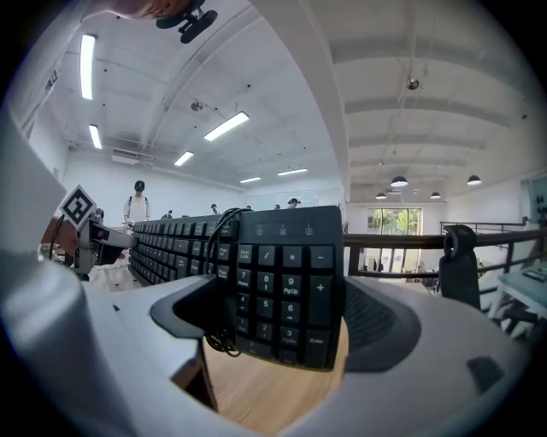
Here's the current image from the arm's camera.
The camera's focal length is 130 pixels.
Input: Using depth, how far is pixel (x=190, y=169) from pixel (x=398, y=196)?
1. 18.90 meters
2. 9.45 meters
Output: 2
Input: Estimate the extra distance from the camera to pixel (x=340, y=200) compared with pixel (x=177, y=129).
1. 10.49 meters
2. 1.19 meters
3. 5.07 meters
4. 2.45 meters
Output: 4
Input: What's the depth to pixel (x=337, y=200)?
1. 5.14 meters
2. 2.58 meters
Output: 1
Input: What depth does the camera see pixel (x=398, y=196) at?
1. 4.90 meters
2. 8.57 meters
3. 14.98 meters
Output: 1
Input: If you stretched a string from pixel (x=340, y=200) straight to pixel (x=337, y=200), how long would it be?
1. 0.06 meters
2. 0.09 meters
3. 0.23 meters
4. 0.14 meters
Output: 4
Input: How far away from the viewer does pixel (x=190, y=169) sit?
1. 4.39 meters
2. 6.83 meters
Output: 1
